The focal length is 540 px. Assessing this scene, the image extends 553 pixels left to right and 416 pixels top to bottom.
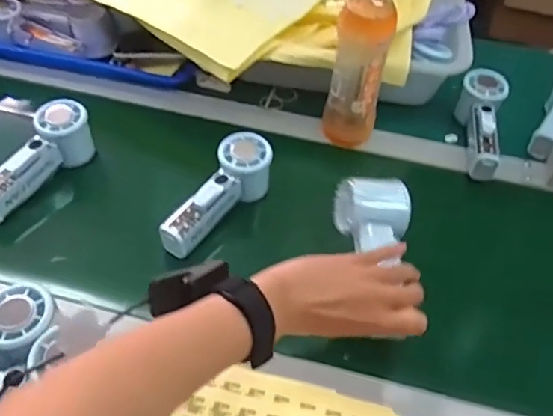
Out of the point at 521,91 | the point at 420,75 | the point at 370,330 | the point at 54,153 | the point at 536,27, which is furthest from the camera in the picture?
the point at 536,27

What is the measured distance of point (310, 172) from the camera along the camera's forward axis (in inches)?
30.47

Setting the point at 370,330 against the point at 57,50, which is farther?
the point at 57,50

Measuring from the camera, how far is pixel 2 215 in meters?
0.564

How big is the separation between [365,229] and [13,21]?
568 millimetres

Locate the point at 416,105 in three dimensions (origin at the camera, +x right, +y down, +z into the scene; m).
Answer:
(0.190, -0.139, 0.728)

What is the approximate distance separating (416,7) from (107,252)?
0.697 m

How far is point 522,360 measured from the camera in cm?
76.9

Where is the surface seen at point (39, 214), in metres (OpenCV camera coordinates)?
(-0.277, 0.007, 0.629)

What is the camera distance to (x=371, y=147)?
710 millimetres

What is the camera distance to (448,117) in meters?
0.736

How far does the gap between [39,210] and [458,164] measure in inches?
20.08

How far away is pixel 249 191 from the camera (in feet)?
1.971

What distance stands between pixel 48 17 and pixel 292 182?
1.346 ft

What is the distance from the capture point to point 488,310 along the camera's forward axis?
0.806 m

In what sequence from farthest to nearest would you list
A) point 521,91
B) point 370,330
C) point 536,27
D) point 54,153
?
point 536,27 → point 521,91 → point 54,153 → point 370,330

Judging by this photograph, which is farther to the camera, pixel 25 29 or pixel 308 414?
pixel 25 29

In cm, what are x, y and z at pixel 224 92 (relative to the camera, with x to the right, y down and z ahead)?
(-7.3, -16.2, 75.3)

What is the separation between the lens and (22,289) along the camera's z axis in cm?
44.7

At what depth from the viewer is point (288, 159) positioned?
2.541 feet

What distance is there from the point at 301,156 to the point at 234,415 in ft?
1.374

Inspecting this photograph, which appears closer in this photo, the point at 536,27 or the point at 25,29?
the point at 25,29

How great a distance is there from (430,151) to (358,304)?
1.094ft
